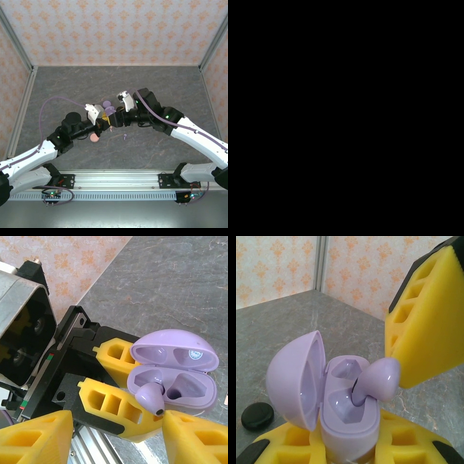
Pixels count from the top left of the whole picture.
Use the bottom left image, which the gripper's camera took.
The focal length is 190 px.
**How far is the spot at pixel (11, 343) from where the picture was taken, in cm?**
about 7.6 centimetres

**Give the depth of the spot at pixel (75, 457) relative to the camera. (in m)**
about 0.412 metres

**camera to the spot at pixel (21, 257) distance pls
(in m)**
about 0.538 metres

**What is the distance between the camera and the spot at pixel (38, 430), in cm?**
about 7.0 centimetres

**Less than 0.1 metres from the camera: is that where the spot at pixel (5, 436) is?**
yep

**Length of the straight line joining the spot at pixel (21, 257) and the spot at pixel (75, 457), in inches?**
about 21.9 inches

